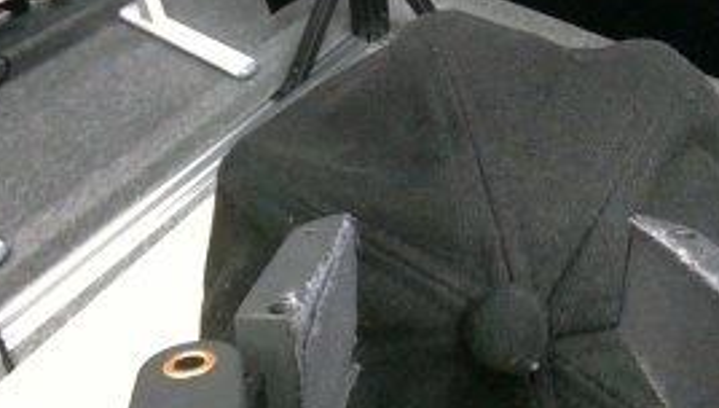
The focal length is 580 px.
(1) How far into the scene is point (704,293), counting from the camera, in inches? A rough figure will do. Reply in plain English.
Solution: Measured from the camera, point (704,293) is 3 inches away.
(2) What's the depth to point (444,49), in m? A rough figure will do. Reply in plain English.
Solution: The depth of point (444,49) is 0.17 metres.
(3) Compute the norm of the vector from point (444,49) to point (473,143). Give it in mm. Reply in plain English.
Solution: Point (444,49) and point (473,143) are 37 millimetres apart.
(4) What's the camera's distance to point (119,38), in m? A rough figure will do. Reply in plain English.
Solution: Point (119,38) lies at roughly 1.83 metres from the camera.
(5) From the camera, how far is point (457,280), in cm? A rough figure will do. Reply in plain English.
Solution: The depth of point (457,280) is 14 centimetres.
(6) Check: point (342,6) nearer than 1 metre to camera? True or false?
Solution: False.
